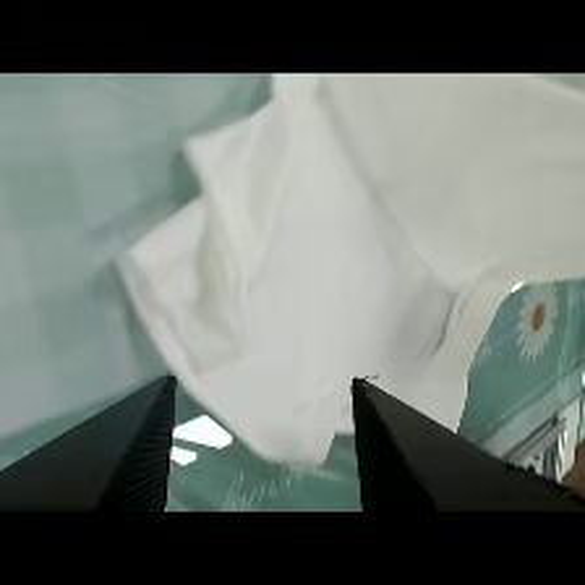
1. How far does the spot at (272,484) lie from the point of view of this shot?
Approximately 0.505 m.
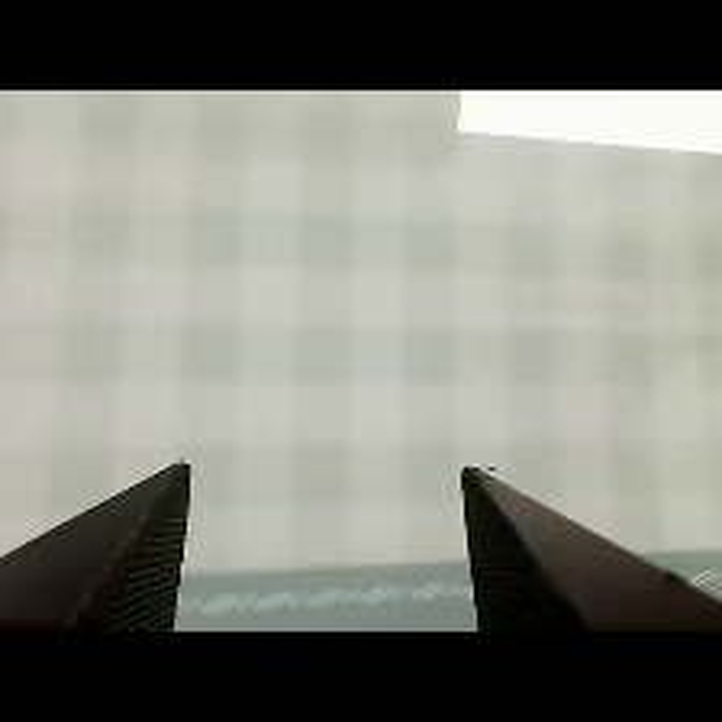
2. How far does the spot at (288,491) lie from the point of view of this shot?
Approximately 0.520 m.
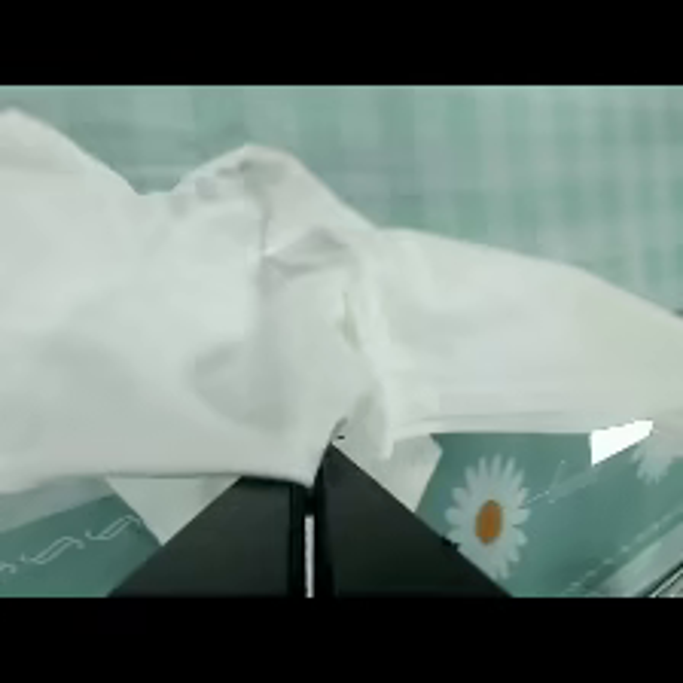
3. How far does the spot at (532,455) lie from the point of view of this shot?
Approximately 0.677 m.
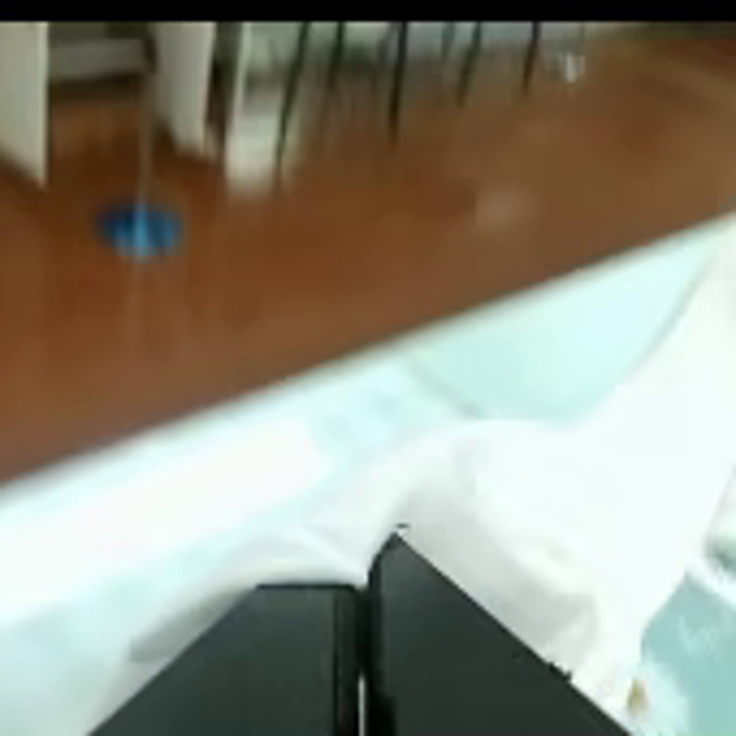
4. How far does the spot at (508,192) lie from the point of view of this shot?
Approximately 4.197 m.
